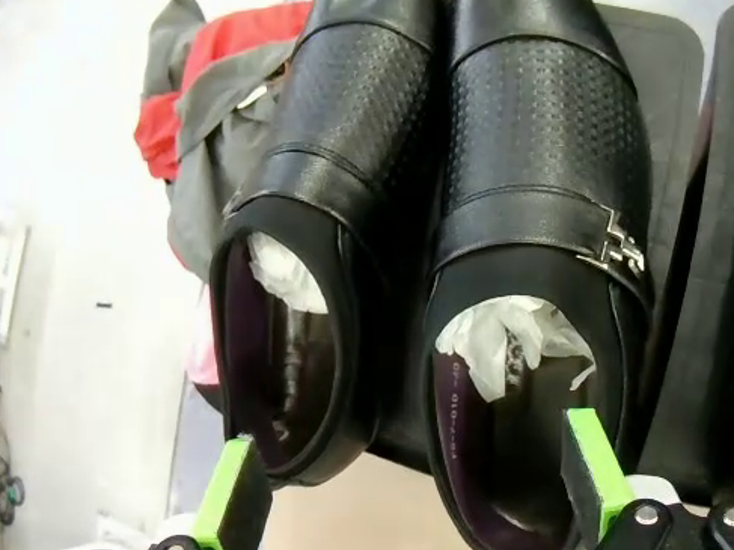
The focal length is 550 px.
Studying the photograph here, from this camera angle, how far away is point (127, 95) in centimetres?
191.3

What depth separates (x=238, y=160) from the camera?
0.570 metres

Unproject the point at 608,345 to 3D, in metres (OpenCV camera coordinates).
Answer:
(0.073, 0.022, 0.154)

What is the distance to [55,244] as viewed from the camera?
1.926 meters

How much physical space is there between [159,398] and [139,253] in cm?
48.2

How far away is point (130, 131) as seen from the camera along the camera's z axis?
6.100 feet

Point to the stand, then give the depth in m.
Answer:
(668,62), 0.213 m

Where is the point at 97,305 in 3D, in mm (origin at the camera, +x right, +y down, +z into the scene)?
(-947, 102, 1760)

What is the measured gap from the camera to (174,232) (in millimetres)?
635

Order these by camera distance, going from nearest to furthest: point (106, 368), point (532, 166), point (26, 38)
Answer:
point (532, 166), point (106, 368), point (26, 38)

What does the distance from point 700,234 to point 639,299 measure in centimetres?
9.1

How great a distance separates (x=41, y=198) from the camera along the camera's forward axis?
202.6 cm

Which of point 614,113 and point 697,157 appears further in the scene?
point 697,157

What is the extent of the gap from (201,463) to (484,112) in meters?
1.509

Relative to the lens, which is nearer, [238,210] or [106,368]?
[238,210]

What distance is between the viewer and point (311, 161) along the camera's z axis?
0.203 metres

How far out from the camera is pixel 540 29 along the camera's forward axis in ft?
0.609

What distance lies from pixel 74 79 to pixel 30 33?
0.804m
